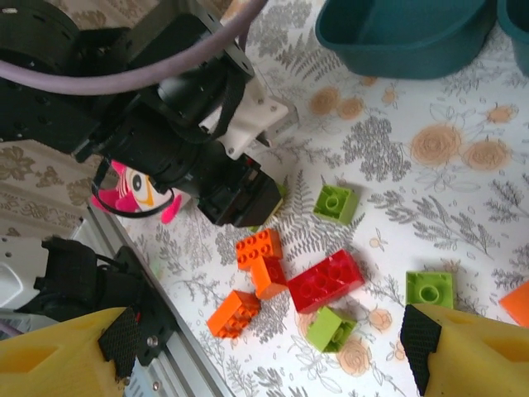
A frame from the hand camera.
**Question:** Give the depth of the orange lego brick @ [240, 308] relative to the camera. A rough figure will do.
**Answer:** Close to 32 cm.

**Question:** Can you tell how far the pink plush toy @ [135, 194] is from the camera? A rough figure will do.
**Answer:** 44 cm, roughly.

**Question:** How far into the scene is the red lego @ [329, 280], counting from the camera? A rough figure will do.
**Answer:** Its depth is about 28 cm.

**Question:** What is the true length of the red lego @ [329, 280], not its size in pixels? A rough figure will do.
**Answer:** around 7 cm

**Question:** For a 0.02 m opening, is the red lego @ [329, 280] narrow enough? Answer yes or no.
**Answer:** No.

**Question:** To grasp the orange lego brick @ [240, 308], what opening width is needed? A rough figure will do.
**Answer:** Probably around 3 cm.

